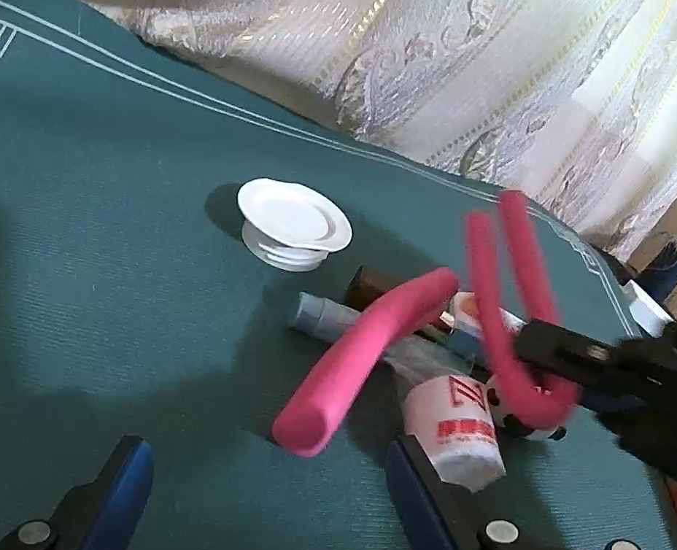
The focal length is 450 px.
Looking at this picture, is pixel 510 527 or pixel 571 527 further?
pixel 571 527

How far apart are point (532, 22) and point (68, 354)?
420 millimetres

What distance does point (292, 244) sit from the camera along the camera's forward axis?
22.4 cm

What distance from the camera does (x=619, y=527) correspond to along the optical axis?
202mm

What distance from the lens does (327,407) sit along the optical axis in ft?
0.482

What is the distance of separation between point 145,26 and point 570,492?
45.5cm

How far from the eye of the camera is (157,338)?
17.0cm

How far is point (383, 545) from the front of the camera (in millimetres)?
143

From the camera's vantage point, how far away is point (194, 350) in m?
0.174

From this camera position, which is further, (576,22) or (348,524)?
(576,22)

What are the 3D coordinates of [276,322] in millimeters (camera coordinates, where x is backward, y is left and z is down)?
(-207, 29, 22)

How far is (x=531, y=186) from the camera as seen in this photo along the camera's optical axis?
532mm

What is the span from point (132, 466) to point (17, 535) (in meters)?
0.033

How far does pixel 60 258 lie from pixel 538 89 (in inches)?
16.76

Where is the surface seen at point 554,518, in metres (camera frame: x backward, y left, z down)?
(-0.187, -0.117, 0.119)

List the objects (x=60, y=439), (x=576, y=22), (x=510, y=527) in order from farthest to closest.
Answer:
(x=576, y=22), (x=60, y=439), (x=510, y=527)

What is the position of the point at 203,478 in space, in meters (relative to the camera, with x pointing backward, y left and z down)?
(-0.135, 0.044, 0.068)

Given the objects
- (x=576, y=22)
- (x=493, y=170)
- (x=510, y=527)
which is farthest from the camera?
(x=493, y=170)

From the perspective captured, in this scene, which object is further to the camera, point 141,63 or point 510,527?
point 141,63

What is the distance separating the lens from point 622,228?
23.53 inches

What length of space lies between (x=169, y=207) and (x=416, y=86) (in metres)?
0.253

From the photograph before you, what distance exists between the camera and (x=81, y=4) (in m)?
0.279

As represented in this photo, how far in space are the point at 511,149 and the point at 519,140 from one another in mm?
17
